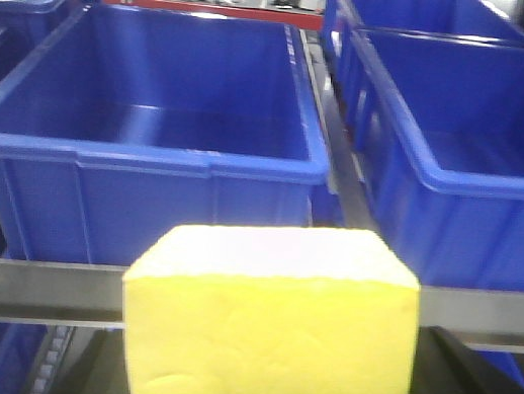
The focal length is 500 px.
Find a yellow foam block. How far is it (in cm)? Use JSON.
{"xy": [270, 355], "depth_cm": 8.3}
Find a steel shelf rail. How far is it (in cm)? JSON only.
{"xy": [25, 290], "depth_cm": 59.8}
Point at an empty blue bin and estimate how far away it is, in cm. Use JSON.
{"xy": [147, 131], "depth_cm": 81.7}
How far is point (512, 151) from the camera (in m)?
0.81
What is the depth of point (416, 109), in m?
0.78
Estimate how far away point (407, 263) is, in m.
0.62
